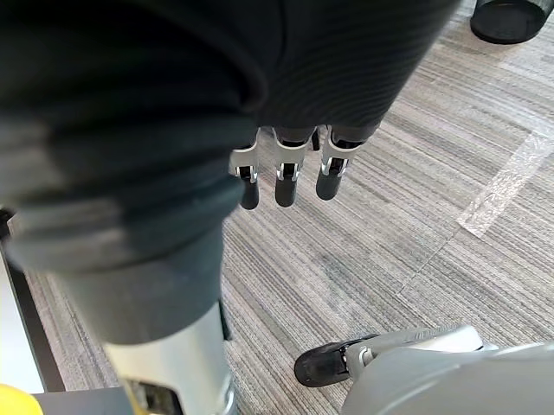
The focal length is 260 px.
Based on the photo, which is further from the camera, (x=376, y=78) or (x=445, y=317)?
(x=445, y=317)

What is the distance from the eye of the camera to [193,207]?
0.054m

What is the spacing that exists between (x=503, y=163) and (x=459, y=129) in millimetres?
120

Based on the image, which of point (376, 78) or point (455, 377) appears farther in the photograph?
point (455, 377)

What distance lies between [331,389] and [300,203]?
0.394 meters

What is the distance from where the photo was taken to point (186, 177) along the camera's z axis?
5.2 cm

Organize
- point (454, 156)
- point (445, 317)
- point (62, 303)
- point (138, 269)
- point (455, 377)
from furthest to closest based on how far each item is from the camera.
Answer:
point (62, 303) > point (454, 156) > point (445, 317) > point (455, 377) > point (138, 269)

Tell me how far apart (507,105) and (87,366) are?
1.177 metres

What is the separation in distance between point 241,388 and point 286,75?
2.004 ft

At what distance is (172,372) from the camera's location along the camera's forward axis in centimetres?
6.3

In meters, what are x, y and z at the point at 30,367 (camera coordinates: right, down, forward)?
(-0.555, 0.350, 0.602)

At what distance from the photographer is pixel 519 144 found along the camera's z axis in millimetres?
557

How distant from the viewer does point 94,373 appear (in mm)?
634

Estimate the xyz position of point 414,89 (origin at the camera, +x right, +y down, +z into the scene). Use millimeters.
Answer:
(379, -334, 682)

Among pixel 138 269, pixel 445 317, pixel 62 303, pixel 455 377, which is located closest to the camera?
pixel 138 269

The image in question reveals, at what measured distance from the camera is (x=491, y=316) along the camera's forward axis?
0.463m

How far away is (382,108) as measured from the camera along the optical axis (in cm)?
8.1

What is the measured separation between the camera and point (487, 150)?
57.2 cm

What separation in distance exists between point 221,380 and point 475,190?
2.169 ft

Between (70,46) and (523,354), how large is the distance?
221 millimetres

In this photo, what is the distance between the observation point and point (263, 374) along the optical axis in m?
0.532

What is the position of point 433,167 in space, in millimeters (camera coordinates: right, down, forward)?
(372, -114, 593)

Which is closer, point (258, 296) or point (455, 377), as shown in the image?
point (455, 377)
